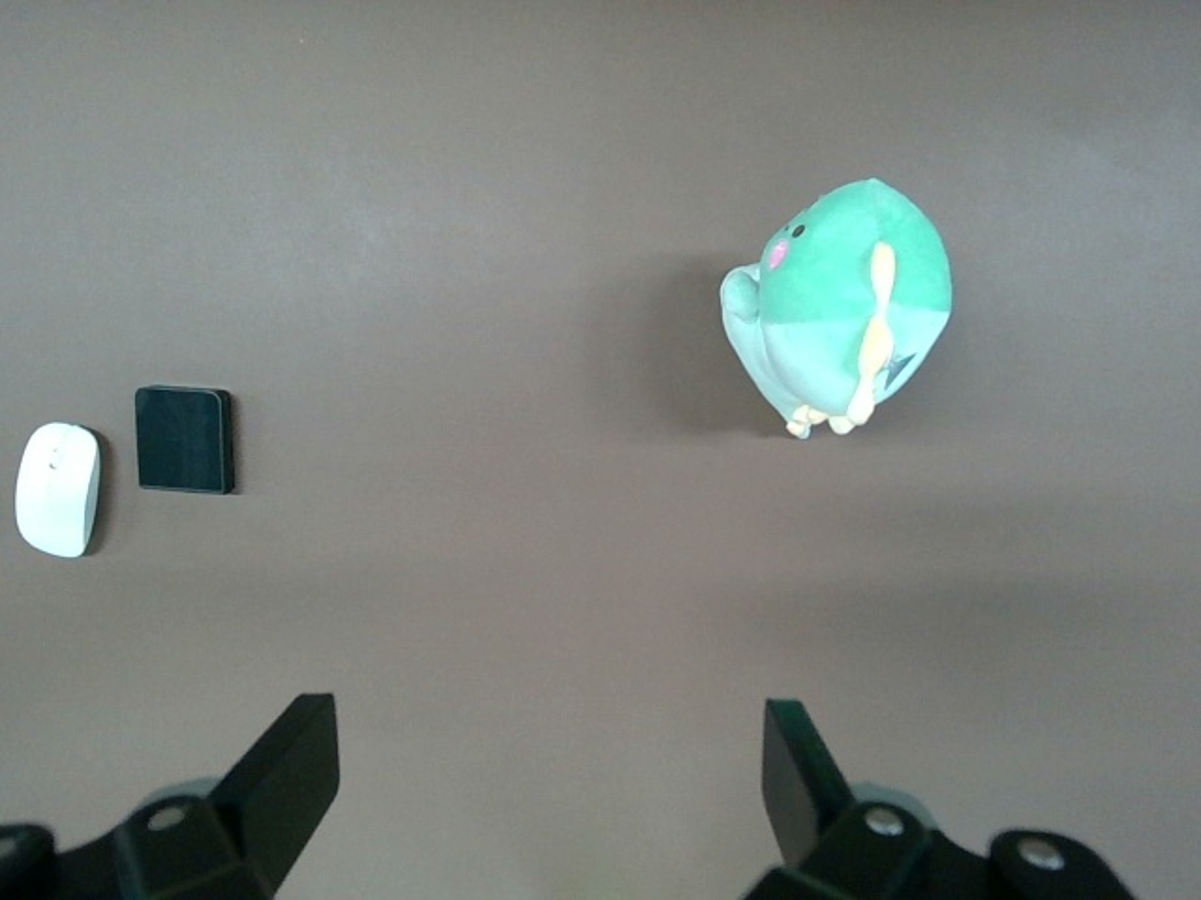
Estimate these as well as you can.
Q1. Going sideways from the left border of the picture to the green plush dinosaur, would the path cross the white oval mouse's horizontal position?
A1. yes

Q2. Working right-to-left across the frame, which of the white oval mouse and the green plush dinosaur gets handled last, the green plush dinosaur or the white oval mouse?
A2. the white oval mouse

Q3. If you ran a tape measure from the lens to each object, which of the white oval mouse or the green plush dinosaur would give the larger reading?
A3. the white oval mouse

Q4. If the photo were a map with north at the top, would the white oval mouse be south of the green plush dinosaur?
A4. yes

